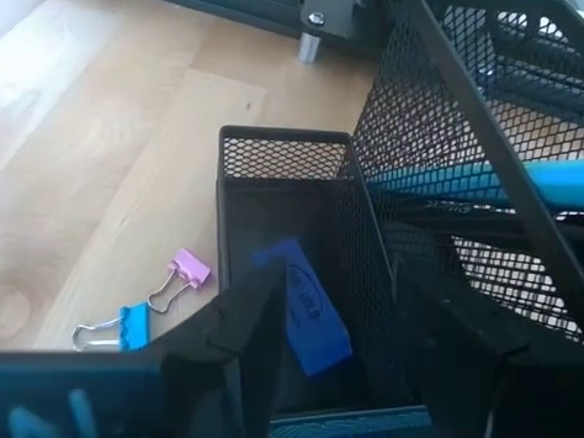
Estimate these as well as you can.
If a person described the pink clip at x=186, y=270 as being to the left of the blue pen at x=546, y=185 here, did they get it right? Answer: Yes.
If depth is the z coordinate along the optical axis, pointing away from the lens, is the depth of the blue pen at x=546, y=185 higher than that of the blue eraser-like block at x=302, y=305? Answer: No.
Counting items across the picture from one side, which side, left or right, should you count from for the blue pen at x=546, y=185 to be counted after the pink clip at x=186, y=270? Answer: Left.
Suppose I rotate this shot 90° counterclockwise to make it portrait. Will the blue eraser-like block at x=302, y=305 sit higher or lower in the frame than the blue clip at x=121, y=327? Answer: Higher.
If a radar at the camera scanned the scene, which of the pink clip at x=186, y=270 or the blue pen at x=546, y=185 would give the longer echo delay? Answer: The pink clip.
Suppose the blue eraser-like block at x=302, y=305 got nudged directly away from the blue clip at x=121, y=327. Would it move to the left or right in the image? Answer: Right.
